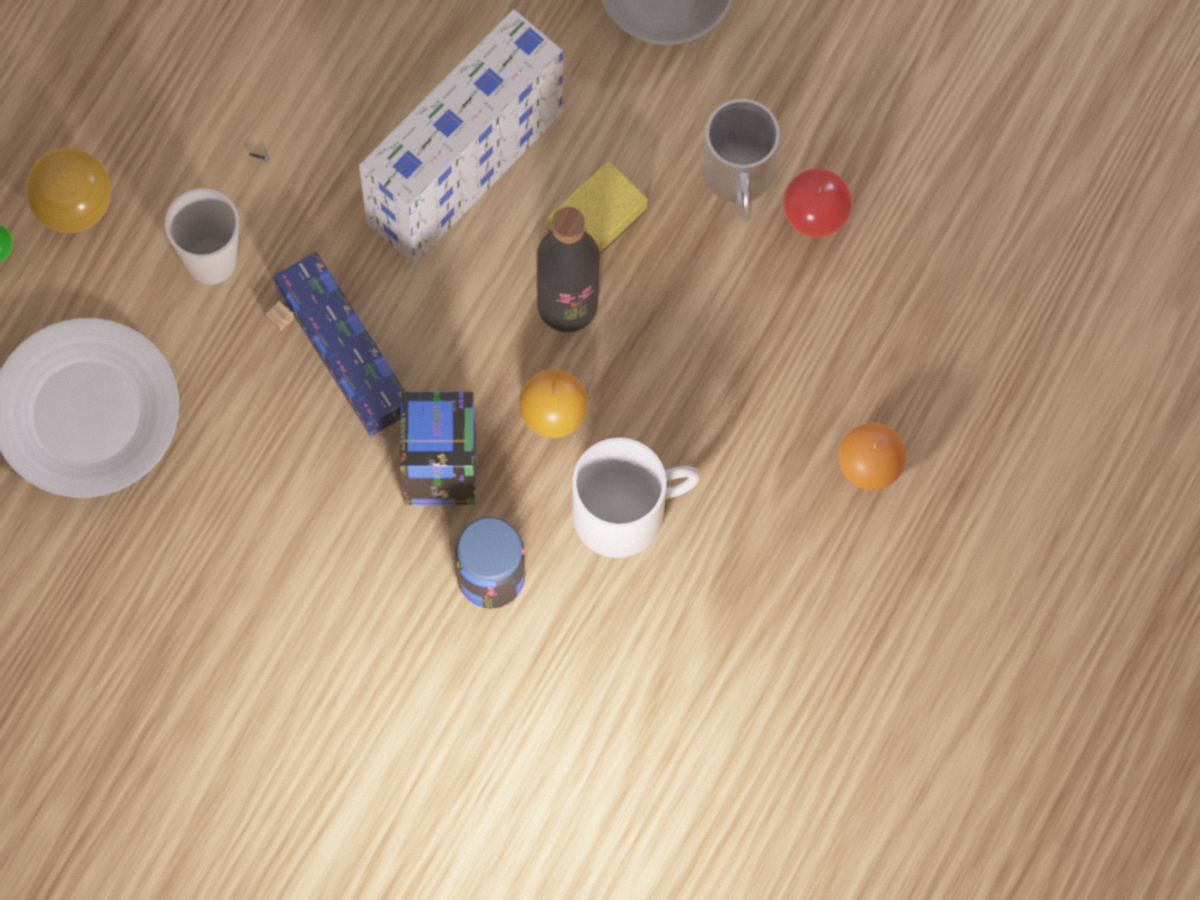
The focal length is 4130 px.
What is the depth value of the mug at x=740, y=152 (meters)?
4.08 m
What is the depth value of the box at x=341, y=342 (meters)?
3.98 m
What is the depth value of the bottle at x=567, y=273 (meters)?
3.88 m
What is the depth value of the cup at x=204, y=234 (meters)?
4.04 m
